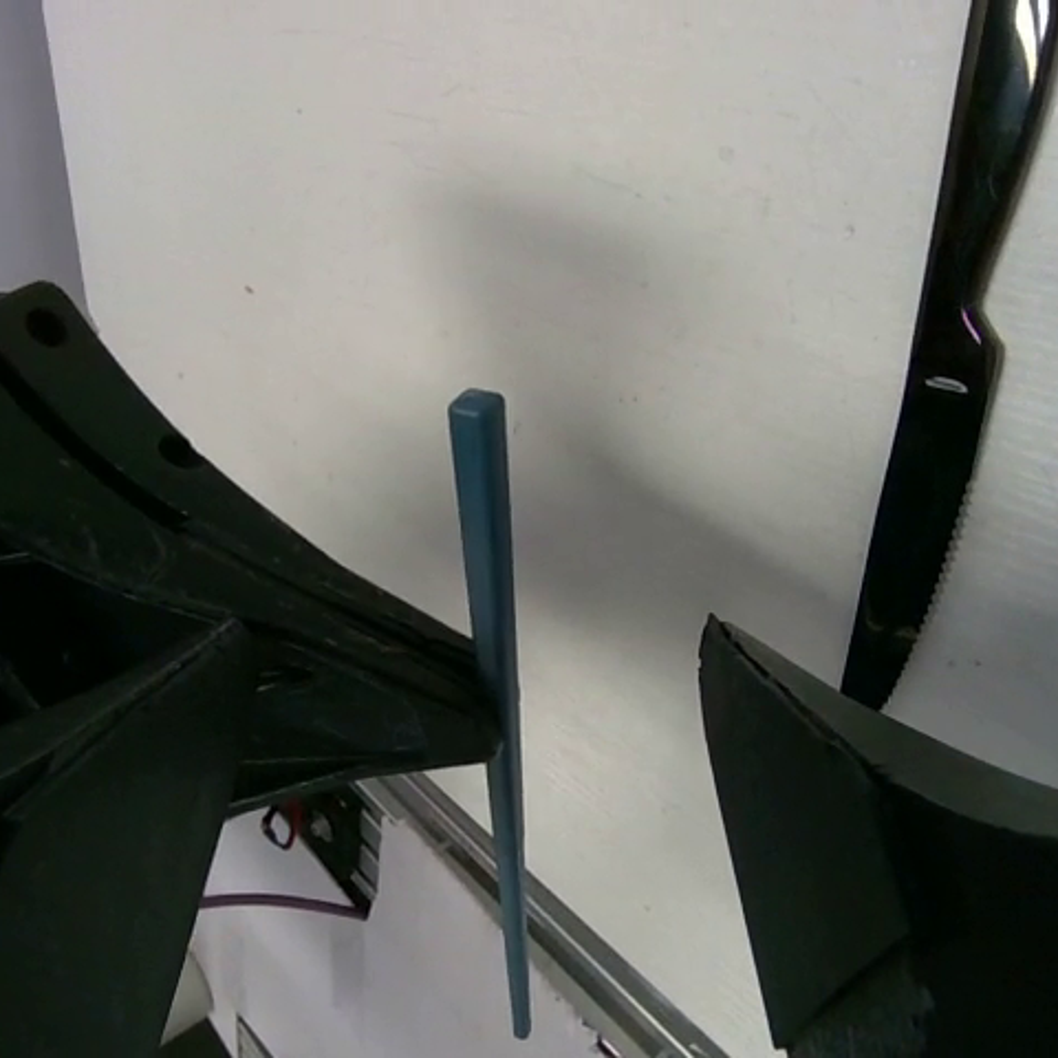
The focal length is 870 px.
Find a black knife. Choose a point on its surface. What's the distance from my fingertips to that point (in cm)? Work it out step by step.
Where the fingertips would meet: at (477, 638), depth: about 14.9 cm
Black knife: at (1010, 42), depth: about 17.1 cm
Forward = object depth - fingertip depth = 17.1 - 14.9 = 2.2 cm
Right of the fingertips: about 10.6 cm
Down from the fingertips: about -11.6 cm
Straight-line distance = sqrt(forward^2 + right^2 + down^2) = sqrt(2.2^2 + 10.6^2 + (-11.6)^2) = 15.9 cm
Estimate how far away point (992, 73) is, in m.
0.174
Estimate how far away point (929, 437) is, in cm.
20.4
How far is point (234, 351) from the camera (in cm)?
46.5
